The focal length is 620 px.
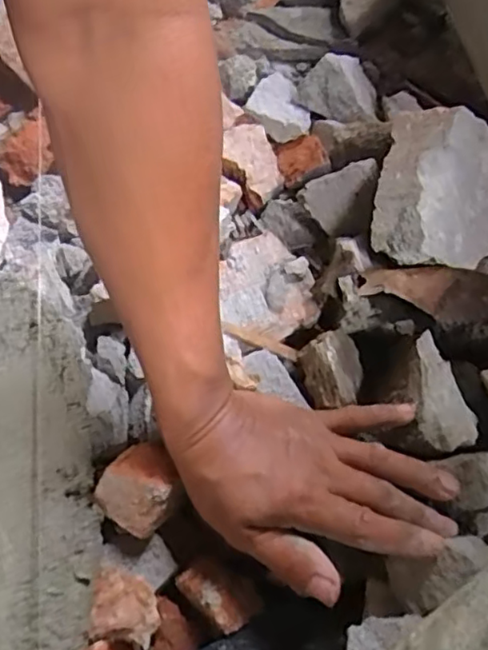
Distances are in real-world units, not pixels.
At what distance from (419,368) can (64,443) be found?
221mm

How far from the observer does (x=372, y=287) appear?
38.3cm

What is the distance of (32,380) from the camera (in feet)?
1.249

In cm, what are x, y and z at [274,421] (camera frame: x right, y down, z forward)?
(1.7, 5.6, 36.2)

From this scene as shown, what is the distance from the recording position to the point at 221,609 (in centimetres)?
35.1

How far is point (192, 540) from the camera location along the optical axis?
38.1 centimetres

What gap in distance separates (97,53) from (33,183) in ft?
0.910

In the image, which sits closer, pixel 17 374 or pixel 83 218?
pixel 83 218

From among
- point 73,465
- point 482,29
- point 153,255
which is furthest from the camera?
point 482,29

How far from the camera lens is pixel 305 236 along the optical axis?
49.3 cm

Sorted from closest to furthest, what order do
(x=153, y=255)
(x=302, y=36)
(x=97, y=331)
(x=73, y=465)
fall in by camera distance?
(x=153, y=255) < (x=73, y=465) < (x=97, y=331) < (x=302, y=36)

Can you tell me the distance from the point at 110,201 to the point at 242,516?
179 millimetres

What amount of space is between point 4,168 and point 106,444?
0.810ft

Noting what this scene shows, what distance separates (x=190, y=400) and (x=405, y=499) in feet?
0.427

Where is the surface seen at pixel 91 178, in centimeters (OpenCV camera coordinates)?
(-6.7, -6.5, 26.6)

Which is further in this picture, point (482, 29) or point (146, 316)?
point (482, 29)

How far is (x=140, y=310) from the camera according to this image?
309 mm

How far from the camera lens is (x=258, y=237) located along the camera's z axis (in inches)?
18.55

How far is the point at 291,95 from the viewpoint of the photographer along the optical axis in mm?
537

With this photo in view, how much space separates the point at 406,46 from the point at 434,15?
3.7 centimetres

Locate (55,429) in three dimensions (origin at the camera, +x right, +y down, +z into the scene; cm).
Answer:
(-11.3, 6.2, 37.1)

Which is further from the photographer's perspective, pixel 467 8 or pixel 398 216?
pixel 467 8

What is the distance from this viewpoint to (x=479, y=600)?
0.527 feet
